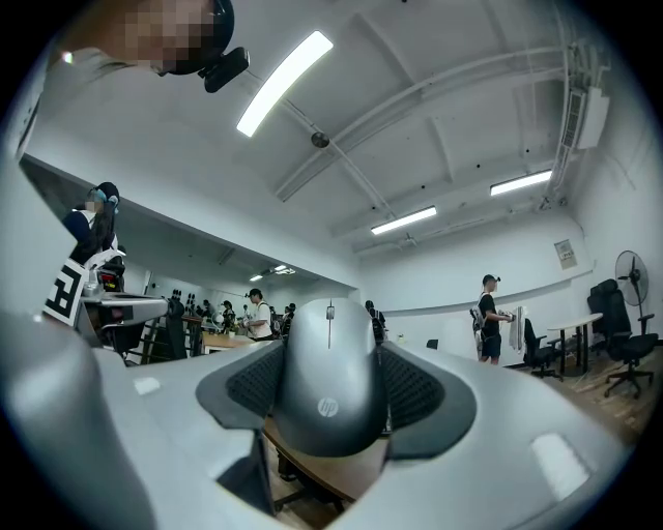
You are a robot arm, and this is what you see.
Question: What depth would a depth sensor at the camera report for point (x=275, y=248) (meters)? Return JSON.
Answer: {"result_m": 2.69}

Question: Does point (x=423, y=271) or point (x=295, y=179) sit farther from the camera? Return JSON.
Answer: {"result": "point (x=423, y=271)"}

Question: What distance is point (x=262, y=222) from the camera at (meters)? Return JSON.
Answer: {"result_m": 2.59}

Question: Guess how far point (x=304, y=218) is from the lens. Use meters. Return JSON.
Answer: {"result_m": 3.39}

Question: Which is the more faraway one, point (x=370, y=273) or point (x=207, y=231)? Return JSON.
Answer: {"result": "point (x=370, y=273)"}

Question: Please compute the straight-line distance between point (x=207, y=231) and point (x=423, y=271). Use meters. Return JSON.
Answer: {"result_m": 4.40}

